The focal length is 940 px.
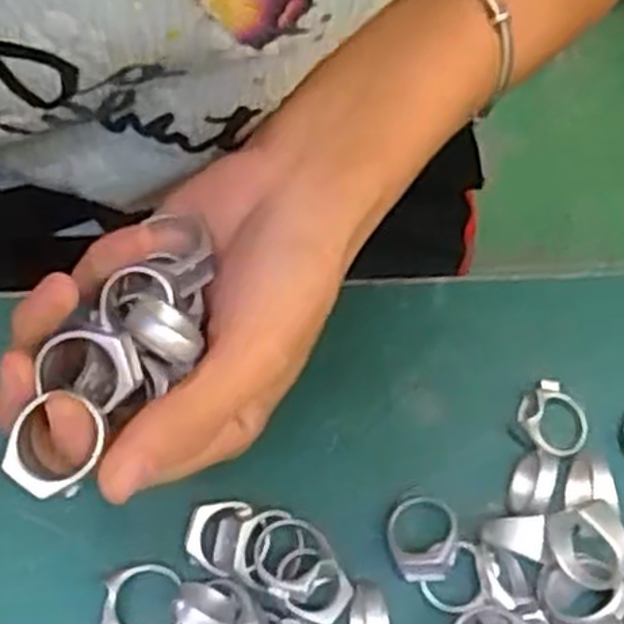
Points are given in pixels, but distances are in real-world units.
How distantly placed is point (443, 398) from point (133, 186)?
0.454 ft

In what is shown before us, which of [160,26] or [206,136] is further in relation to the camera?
[206,136]

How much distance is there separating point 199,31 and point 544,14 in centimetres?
14.1

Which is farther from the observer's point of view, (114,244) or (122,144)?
(122,144)

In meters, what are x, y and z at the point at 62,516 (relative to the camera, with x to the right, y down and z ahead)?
(-0.082, 0.067, 0.311)

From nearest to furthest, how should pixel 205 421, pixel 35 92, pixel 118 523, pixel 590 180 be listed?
1. pixel 205 421
2. pixel 35 92
3. pixel 118 523
4. pixel 590 180

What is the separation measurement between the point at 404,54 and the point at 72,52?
0.109 m

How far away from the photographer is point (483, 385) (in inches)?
12.56

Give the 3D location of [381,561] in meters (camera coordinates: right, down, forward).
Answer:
(0.022, 0.081, 0.307)

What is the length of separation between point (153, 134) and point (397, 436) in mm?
134

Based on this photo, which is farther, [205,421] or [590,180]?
[590,180]

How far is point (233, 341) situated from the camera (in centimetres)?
25.3

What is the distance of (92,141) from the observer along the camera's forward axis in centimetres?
34.0

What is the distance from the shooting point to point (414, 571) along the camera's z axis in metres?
0.294

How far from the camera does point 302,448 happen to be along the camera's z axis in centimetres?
31.7

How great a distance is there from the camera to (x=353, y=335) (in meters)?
0.324

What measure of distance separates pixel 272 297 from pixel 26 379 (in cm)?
6.8

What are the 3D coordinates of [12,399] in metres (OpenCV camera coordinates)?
(-0.078, 0.023, 0.246)

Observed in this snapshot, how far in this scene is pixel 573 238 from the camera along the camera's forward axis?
43.39 inches

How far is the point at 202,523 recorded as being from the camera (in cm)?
29.5

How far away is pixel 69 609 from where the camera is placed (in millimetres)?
303

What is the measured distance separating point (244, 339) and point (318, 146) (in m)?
0.072

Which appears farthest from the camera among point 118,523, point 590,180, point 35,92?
point 590,180
